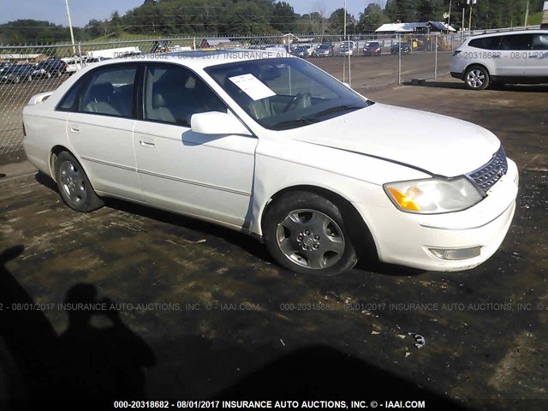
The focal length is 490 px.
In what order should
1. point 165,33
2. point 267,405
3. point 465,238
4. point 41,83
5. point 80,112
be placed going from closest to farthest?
point 267,405, point 465,238, point 80,112, point 41,83, point 165,33

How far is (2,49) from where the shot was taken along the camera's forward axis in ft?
28.9

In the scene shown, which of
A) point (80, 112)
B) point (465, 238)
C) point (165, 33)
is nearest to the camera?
point (465, 238)

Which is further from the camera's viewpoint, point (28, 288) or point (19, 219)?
point (19, 219)

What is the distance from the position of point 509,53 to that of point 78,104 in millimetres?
12617

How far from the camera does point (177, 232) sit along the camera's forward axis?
459 centimetres

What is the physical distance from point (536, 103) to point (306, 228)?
34.6 ft

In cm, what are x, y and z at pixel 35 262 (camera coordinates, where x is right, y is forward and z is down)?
(-199, 412, 48)

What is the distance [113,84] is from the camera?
4.65m

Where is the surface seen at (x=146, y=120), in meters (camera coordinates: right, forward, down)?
(-1.09, 4.23, -0.73)

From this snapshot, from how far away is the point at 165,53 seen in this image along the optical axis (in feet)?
15.5

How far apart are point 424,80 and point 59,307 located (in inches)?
625

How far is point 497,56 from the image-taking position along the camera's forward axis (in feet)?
45.6

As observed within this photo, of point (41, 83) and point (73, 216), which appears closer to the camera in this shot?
point (73, 216)

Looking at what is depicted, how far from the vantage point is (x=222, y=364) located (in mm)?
2727

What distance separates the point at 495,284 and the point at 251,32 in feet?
171

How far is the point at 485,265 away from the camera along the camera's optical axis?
3.69m

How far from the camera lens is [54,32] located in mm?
63656

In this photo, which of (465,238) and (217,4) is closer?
(465,238)

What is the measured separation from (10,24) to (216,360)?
7324cm

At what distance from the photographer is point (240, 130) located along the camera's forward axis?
11.9ft

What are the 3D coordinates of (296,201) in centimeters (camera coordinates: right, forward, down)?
(16, 340, -3)

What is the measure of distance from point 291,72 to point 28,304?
2.90 m
